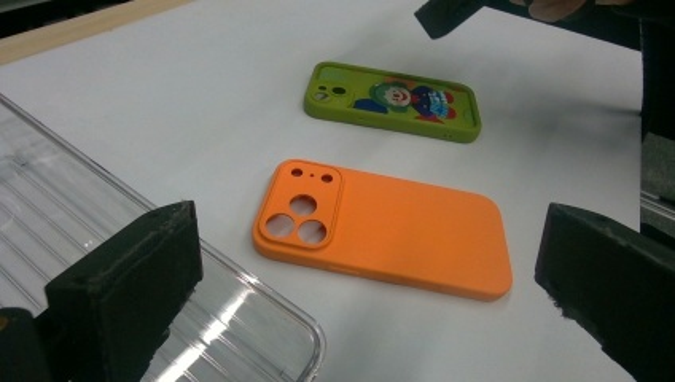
the green case at x=394, y=102 or the orange case at x=382, y=231 in front	the orange case
length (the orange case at x=382, y=231)	153 mm
est. distance the green case at x=394, y=102 to the orange case at x=382, y=231	140 mm
